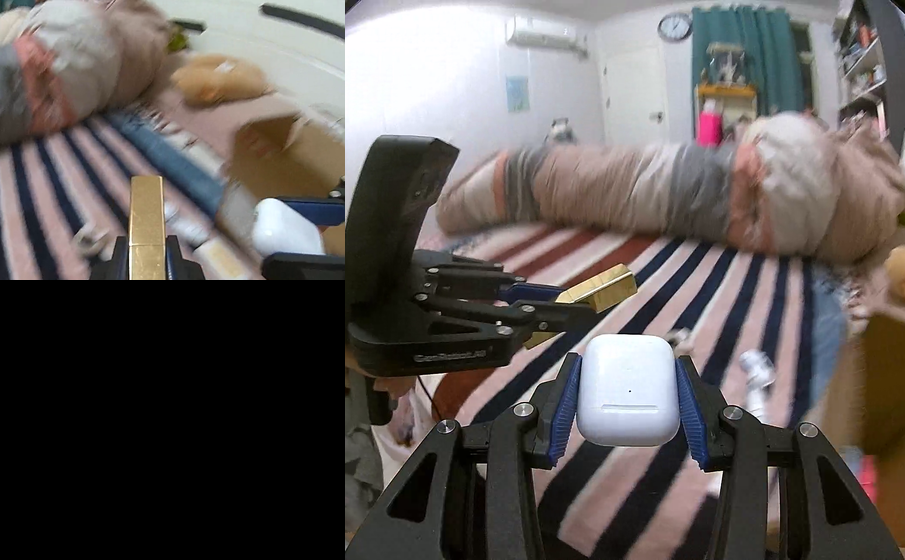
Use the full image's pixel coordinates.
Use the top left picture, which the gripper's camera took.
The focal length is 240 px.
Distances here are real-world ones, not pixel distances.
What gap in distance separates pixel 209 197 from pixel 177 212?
0.240 feet

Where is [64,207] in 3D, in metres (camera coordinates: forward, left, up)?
(0.354, 0.180, -0.109)

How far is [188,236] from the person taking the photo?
12.68 inches

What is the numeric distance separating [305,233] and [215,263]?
21.6 cm

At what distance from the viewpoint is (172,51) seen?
92.9cm

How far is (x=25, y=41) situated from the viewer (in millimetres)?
499

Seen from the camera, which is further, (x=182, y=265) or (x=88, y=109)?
(x=88, y=109)

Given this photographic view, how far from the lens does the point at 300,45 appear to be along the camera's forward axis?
70.3cm

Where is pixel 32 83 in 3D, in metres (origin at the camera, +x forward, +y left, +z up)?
(0.478, 0.320, 0.147)

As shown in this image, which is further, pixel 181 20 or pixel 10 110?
pixel 181 20

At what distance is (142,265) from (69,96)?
0.53 meters

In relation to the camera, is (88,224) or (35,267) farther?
(88,224)

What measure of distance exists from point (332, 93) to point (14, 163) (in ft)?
3.04

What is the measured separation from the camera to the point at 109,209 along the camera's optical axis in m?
0.36

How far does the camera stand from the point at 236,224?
1.056 ft

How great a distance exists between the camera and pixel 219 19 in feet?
3.13

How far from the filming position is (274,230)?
10.4 centimetres
